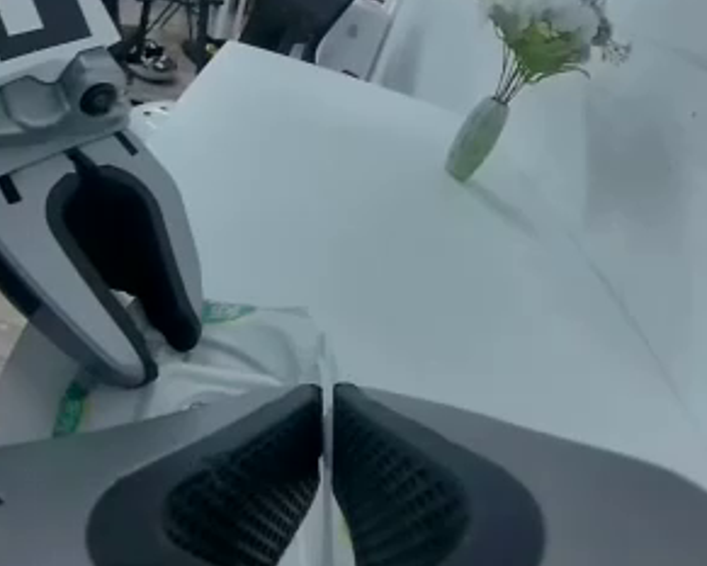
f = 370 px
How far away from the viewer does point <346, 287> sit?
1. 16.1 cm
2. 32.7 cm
2

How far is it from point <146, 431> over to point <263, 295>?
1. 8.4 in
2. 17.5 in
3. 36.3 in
1

